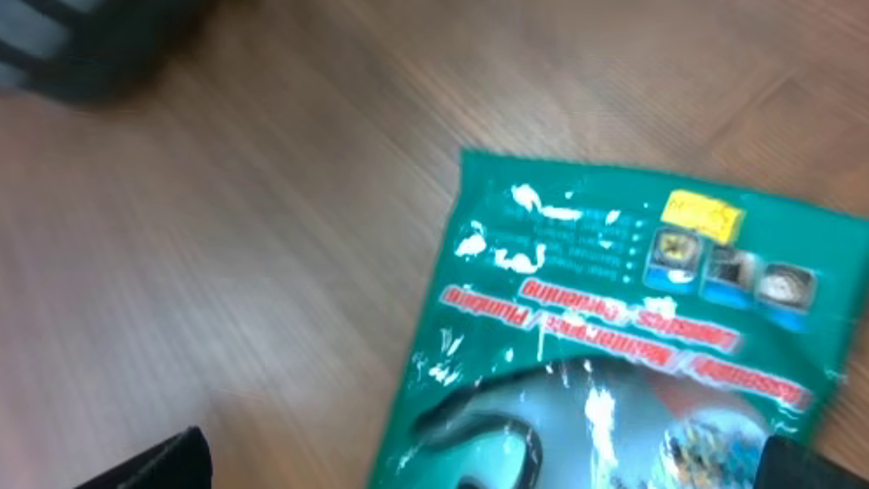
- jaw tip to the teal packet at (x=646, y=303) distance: 4.0 inches
